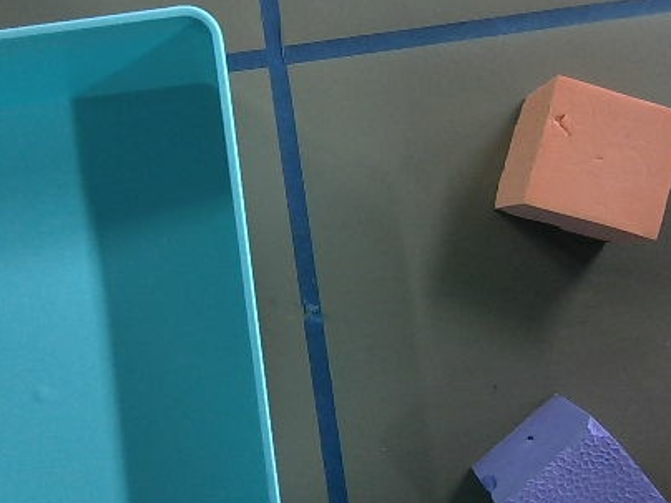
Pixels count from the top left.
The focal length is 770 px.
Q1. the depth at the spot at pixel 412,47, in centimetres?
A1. 40.2

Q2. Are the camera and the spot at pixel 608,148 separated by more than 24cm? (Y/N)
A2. Y

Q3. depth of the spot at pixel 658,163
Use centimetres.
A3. 35.0

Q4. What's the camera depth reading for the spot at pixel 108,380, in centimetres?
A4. 39.7

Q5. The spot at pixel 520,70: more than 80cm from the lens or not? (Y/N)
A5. N

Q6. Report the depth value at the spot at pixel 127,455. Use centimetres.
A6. 39.9

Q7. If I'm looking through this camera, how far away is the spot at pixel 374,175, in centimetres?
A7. 40.3

